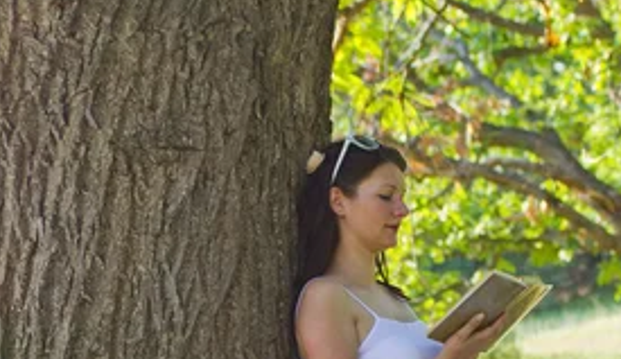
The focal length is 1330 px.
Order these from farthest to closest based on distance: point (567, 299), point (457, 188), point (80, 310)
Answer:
point (567, 299)
point (457, 188)
point (80, 310)

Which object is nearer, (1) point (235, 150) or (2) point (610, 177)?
(1) point (235, 150)

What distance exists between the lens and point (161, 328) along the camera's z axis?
12.5 ft

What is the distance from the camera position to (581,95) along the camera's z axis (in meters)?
11.4

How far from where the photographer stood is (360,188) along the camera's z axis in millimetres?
4313

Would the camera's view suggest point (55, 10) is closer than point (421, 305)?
Yes

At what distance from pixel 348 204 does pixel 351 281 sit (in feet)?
0.82

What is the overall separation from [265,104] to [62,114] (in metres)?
0.61

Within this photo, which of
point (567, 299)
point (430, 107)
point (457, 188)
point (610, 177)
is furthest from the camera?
point (567, 299)

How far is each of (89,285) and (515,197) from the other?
7.59 m

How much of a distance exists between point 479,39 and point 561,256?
2.03 meters

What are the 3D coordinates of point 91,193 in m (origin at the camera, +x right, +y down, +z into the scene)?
(-0.62, 0.04, 3.84)

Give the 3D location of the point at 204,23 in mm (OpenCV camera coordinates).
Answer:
(-308, -455, 3973)

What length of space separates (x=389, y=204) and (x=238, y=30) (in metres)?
0.80

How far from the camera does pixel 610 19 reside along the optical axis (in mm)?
9960

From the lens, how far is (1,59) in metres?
3.90

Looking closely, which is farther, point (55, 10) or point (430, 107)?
point (430, 107)

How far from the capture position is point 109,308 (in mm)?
3801

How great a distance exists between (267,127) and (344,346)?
0.71m

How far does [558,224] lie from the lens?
10.9 meters

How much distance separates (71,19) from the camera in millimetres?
3877

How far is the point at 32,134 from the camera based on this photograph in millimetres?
3862

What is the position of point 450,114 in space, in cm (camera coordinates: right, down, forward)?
(98, -46, 930)
